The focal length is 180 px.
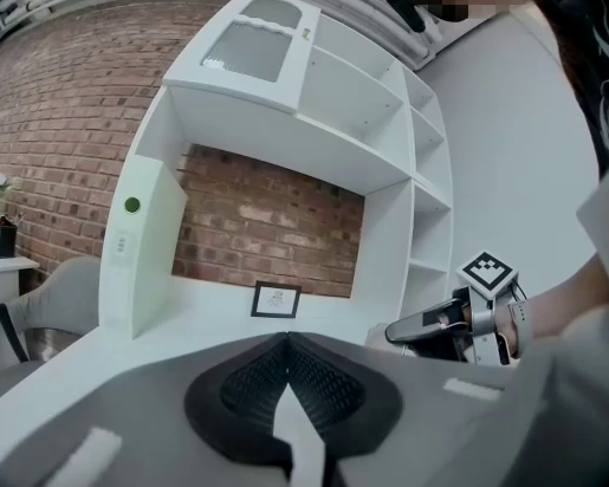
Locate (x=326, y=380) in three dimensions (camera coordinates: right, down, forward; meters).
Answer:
(0.012, 0.064, 0.072)

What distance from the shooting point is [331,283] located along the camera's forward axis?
0.745 metres

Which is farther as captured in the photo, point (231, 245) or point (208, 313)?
point (231, 245)

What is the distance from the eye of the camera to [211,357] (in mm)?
69

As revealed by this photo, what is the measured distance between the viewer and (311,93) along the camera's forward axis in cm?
57.2

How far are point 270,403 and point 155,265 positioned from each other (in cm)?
36.9

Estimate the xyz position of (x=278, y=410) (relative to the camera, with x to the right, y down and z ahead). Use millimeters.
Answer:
(-29, 217, 177)

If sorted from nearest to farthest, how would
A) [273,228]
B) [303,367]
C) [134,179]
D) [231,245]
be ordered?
[303,367] → [134,179] → [231,245] → [273,228]

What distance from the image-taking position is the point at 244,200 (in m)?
0.601

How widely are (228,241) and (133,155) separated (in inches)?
15.82

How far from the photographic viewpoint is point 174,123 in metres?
0.334

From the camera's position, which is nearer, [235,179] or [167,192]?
[167,192]

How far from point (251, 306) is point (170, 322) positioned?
0.243 meters

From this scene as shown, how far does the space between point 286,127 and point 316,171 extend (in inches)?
8.97

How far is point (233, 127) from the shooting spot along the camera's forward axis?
0.398 meters

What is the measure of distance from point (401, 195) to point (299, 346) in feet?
1.931

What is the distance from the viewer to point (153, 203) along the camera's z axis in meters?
0.240

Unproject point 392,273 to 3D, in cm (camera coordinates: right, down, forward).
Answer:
(27.0, 9.2, 52.1)

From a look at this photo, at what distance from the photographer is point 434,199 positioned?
571 millimetres

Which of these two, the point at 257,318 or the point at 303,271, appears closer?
the point at 257,318

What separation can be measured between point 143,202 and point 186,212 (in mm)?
330

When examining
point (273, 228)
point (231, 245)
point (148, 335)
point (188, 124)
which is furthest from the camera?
point (273, 228)

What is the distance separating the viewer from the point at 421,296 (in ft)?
2.171
